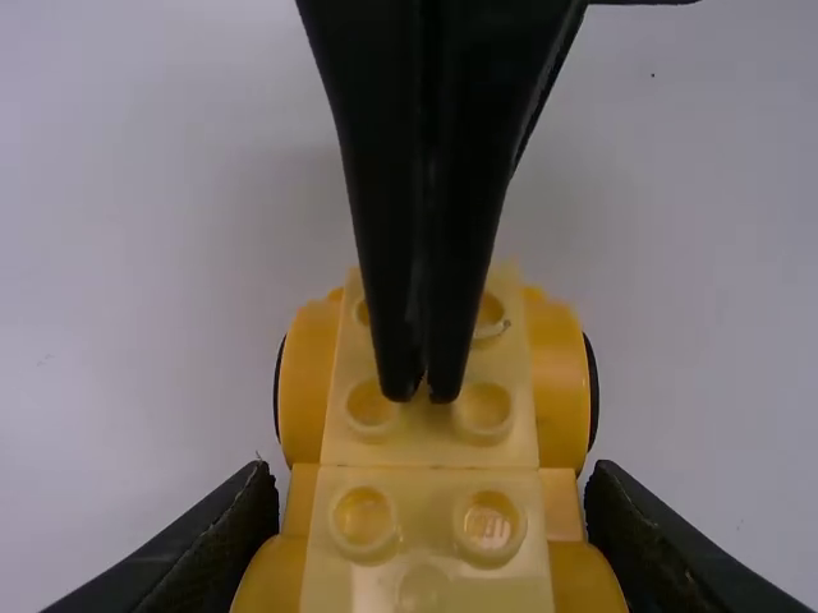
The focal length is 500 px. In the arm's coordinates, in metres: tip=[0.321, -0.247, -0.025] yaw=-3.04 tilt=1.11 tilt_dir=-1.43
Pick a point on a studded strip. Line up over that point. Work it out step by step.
Studded strip: at (428, 447)
Where the gripper would land: (422, 492)
Error right in the image ≈ 0.004 m
Error up in the image ≈ -0.004 m
Image right, in the arm's axes = (cos(yaw), sin(yaw)) = (cos(-3.04), sin(-3.04)) = (-0.995, -0.101)
Image up, in the arm's axes = (-sin(yaw), cos(yaw)) = (0.101, -0.995)
Move = error right · image right + error up · image up = 0.004 · (-0.995, -0.101) + (-0.004) · (0.101, -0.995) = (-0.004, 0.004) m
Goal = tip + move = (0.321, -0.247) + (-0.004, 0.004) = (0.317, -0.243) m
Length of the move = √((-0.004)² + 0.004²) = 0.006 m
Lined up before the move (within 0.02 m)? 0.006 < 0.02, so yes
